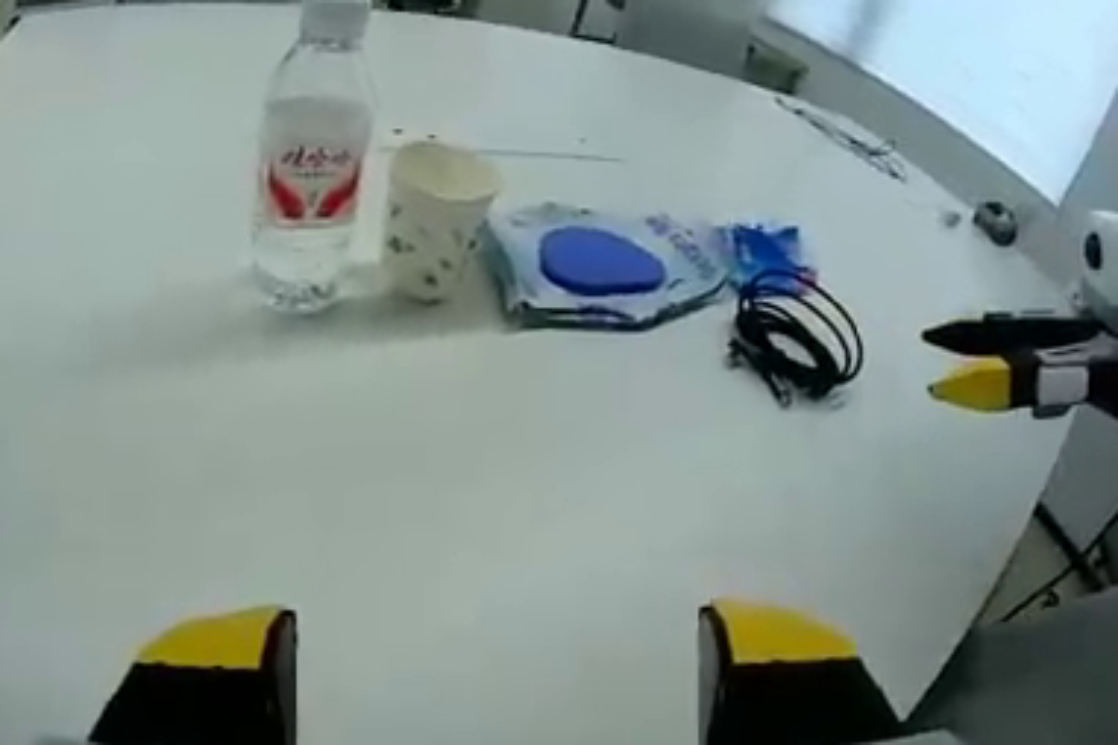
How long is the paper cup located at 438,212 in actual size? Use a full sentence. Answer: Measured end to end, the paper cup located at 438,212 is approximately 9.5 centimetres.
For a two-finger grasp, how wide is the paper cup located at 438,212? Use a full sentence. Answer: A grasp on the paper cup located at 438,212 requires a jaw opening of about 5.4 centimetres.
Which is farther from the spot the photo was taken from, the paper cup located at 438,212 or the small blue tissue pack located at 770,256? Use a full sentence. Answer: Comparing the paper cup located at 438,212 with the small blue tissue pack located at 770,256, the object at greater depth is the small blue tissue pack.
